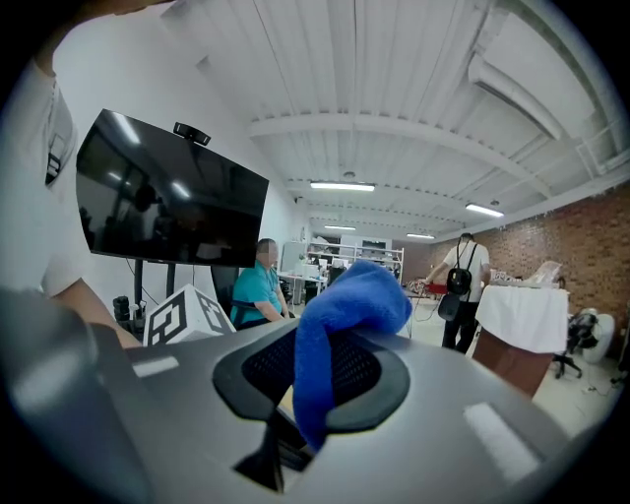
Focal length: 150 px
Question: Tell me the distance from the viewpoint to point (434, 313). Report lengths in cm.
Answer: Roughly 314.6 centimetres from the viewpoint.

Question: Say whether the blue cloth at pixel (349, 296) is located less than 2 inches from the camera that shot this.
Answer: No.

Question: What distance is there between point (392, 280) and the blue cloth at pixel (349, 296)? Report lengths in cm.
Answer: About 3.9 centimetres.

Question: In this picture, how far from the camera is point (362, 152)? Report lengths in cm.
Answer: Around 213.9 centimetres.

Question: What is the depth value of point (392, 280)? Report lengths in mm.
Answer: Around 102 millimetres.

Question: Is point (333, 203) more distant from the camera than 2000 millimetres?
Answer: Yes.

